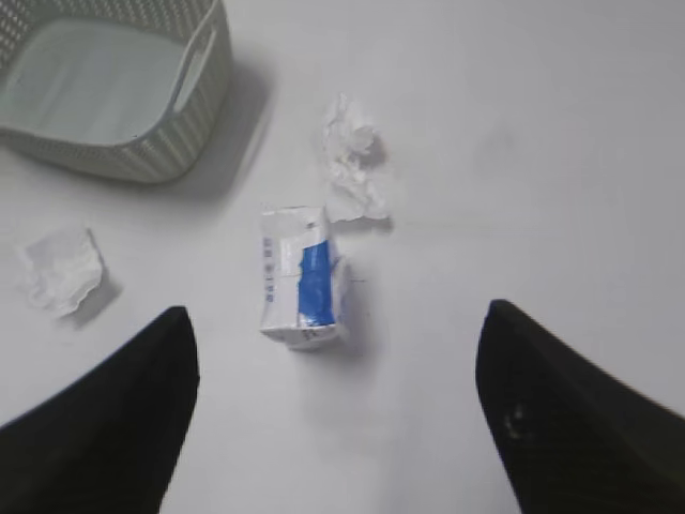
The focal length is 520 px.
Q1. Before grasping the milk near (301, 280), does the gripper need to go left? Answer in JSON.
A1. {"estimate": true}

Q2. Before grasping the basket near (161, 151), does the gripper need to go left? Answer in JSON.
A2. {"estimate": true}

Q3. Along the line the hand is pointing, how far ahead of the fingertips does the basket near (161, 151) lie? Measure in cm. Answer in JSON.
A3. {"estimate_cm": 21.6}

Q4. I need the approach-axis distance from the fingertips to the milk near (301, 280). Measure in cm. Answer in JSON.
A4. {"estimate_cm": 11.9}

